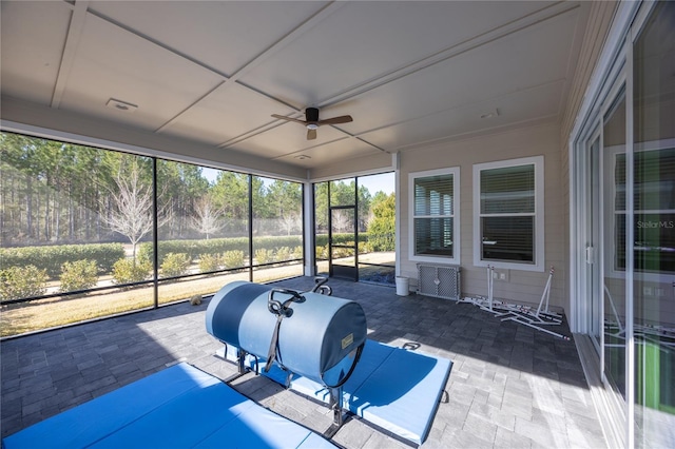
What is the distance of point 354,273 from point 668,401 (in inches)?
222

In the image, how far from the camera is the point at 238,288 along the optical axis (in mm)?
2531

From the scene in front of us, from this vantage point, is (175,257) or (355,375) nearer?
(355,375)

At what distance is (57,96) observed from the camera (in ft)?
10.4

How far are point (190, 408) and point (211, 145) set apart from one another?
4.62 metres

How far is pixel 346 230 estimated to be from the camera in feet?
22.5

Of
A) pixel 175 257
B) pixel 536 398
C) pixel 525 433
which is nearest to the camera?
pixel 525 433

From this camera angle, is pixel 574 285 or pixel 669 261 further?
pixel 574 285

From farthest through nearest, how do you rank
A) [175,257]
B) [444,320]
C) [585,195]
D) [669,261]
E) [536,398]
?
[175,257], [444,320], [585,195], [536,398], [669,261]

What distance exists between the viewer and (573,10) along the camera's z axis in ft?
6.38

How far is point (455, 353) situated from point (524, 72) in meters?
3.14

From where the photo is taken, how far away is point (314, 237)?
7.50 metres

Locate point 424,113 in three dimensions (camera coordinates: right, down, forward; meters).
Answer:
(1.26, -1.61, 3.78)

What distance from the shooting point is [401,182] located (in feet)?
18.7

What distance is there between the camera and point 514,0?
1.88 metres

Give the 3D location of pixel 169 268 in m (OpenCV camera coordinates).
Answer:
(-3.19, 0.83, 4.94)

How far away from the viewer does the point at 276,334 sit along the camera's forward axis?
6.31ft

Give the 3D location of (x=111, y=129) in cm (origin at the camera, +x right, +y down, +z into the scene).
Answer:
(-350, -148, 402)

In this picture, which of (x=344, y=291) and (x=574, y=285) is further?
(x=344, y=291)

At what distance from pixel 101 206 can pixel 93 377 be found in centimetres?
281

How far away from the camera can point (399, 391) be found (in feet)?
7.22

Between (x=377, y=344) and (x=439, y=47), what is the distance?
3125 millimetres

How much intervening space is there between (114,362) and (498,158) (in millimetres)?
6151
